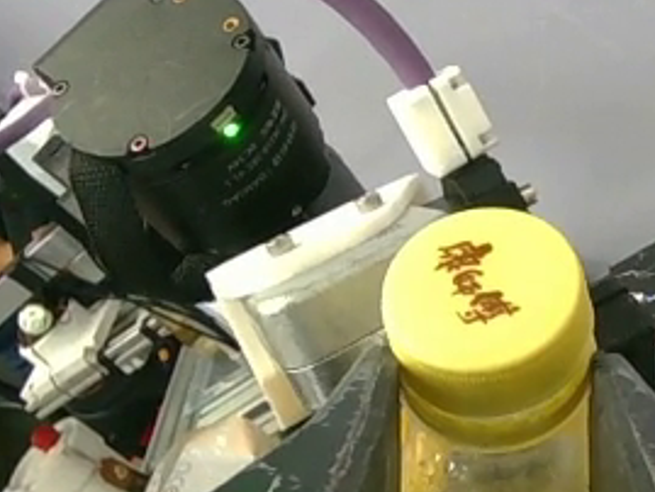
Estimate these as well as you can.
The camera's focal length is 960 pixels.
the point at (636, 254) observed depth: 0.80 m
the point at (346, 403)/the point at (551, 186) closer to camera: The point at (346, 403)
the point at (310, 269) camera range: 0.18 m
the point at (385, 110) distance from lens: 0.81 m
